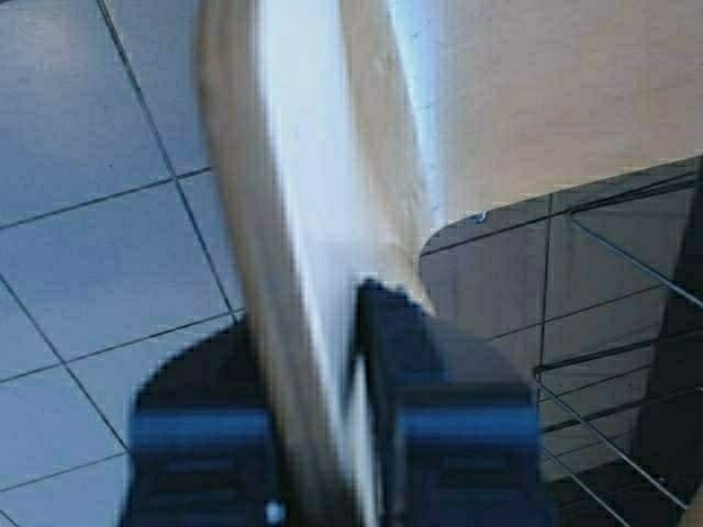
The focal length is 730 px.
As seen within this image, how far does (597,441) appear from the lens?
72.34 inches

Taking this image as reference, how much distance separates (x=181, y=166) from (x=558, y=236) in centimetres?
67.3

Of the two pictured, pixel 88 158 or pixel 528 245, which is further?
pixel 528 245

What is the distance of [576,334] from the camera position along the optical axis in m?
1.513

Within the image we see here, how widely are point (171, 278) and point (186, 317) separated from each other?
0.299 feet

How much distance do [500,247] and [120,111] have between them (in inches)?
26.55

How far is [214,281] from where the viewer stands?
1165 mm

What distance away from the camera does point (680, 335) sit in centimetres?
155.1

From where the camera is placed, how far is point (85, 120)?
3.043 feet

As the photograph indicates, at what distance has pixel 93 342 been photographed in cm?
119.0

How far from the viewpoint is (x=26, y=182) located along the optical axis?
3.173 feet

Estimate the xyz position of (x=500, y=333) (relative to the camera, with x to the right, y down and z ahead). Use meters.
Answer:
(0.292, 0.098, 1.450)

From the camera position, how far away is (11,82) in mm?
871

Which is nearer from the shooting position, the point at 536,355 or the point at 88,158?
the point at 88,158

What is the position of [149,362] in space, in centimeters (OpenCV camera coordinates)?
(-35.1, 13.6, 125.6)

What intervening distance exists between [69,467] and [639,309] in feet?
3.872

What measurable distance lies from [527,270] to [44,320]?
832 millimetres

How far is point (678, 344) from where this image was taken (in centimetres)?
161.6

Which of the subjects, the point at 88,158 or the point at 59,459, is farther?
the point at 59,459

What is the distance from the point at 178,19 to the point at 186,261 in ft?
1.263

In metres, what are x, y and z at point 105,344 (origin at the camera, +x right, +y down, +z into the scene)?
(-0.407, 0.099, 1.199)
